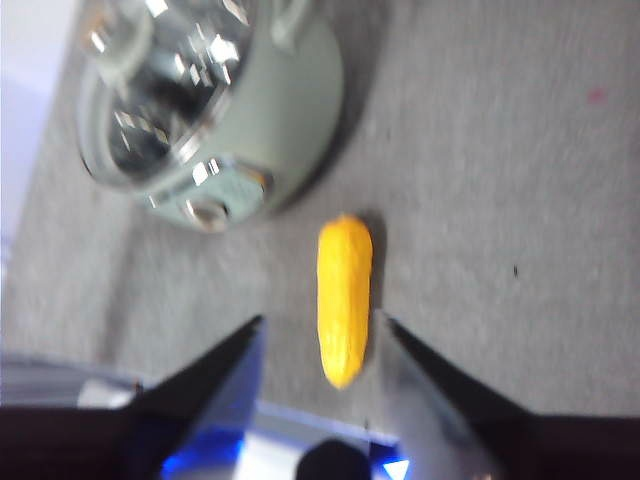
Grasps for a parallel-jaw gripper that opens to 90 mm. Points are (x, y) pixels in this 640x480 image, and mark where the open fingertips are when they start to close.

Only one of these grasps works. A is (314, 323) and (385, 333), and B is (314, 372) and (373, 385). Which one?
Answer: A

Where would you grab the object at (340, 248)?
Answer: [[315, 280], [388, 289]]

